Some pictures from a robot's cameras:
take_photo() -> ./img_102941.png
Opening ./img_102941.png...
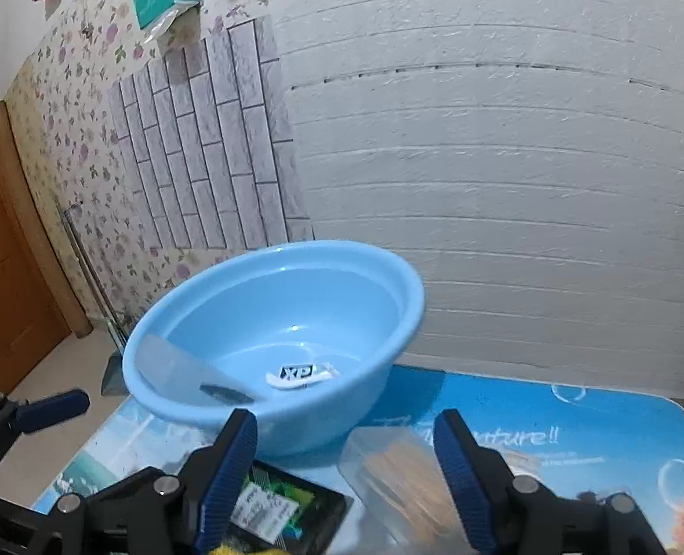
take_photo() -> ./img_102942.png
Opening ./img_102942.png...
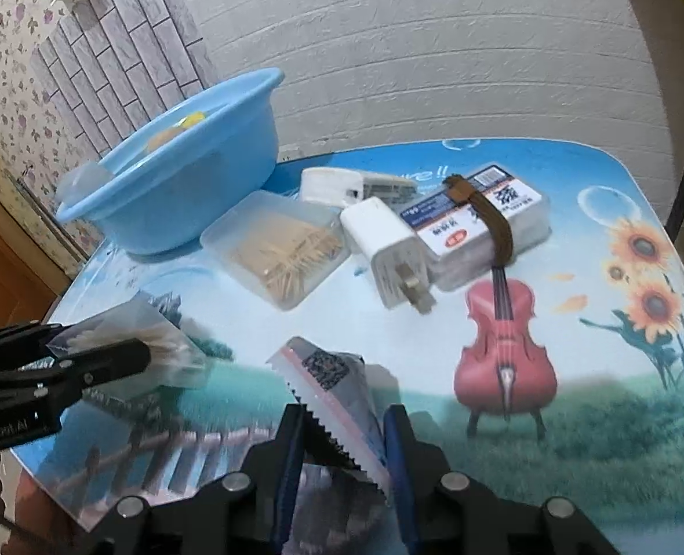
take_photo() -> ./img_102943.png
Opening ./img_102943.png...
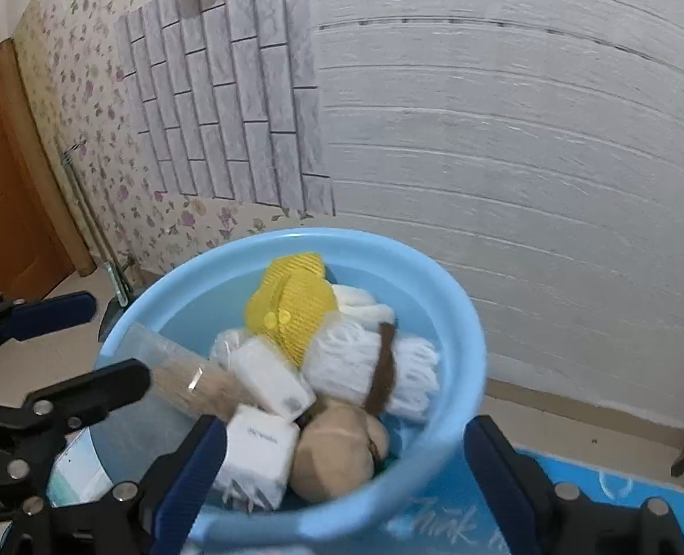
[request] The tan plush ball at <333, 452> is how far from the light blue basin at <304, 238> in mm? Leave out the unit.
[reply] 179
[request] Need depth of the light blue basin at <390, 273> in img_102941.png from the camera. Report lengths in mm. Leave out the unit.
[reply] 319
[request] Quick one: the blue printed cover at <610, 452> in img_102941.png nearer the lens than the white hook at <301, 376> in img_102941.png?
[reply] Yes
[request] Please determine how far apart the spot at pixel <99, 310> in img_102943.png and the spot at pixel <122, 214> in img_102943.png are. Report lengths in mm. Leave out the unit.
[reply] 462
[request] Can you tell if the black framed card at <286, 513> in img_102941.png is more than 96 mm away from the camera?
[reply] Yes
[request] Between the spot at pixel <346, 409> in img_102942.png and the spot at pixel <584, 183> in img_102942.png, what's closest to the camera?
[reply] spot at pixel <346, 409> in img_102942.png
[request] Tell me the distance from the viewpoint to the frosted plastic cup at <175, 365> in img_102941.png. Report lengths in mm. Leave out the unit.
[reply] 202
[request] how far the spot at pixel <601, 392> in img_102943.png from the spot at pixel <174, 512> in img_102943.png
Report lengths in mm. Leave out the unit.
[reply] 894
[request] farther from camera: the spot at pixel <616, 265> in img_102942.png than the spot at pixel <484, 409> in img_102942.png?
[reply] Yes
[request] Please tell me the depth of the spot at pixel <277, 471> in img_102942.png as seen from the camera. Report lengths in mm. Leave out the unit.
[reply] 77
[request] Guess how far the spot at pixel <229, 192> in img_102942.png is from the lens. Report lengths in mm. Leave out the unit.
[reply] 270
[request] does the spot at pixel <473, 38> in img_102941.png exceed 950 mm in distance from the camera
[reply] No
